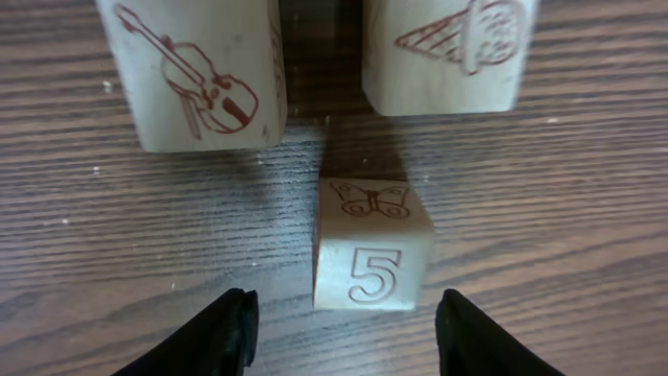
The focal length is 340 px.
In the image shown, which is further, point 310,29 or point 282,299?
point 282,299

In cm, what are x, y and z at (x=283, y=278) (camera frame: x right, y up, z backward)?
(-2.0, -3.5, -13.1)

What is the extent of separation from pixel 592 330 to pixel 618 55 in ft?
0.419

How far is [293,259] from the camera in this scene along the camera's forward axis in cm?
12.7

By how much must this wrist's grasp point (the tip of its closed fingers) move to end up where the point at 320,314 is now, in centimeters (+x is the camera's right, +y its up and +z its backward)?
(-0.5, -1.9, -4.7)

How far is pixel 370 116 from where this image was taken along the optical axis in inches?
4.05

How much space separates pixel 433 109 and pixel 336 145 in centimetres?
4.1

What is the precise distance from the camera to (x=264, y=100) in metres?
0.069

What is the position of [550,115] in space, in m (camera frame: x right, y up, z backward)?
(0.068, 0.023, -0.106)

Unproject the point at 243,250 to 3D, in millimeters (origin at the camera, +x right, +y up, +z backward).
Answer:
(-33, -22, -123)

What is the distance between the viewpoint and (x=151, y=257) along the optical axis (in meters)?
0.122

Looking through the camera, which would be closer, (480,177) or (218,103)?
(218,103)

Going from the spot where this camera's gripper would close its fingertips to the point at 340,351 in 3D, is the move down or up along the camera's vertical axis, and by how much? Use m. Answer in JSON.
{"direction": "down", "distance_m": 0.040}

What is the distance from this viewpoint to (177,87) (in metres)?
0.066

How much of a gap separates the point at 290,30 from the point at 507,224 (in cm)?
10.1

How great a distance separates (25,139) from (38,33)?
3.2 centimetres

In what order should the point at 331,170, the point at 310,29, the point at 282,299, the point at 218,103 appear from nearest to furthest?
1. the point at 218,103
2. the point at 310,29
3. the point at 331,170
4. the point at 282,299

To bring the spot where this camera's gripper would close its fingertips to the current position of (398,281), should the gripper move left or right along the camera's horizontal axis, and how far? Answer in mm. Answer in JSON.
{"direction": "right", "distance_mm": 18}

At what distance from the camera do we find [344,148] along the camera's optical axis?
107 mm

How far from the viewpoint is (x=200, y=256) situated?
4.87 inches

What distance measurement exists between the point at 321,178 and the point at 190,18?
0.061 m

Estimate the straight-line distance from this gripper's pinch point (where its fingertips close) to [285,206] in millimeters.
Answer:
38

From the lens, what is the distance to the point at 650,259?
0.139 m

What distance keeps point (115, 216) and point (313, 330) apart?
0.293ft

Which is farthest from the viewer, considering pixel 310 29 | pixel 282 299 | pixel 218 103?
pixel 282 299

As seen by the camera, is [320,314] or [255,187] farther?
[320,314]

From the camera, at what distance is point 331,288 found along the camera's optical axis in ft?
0.311
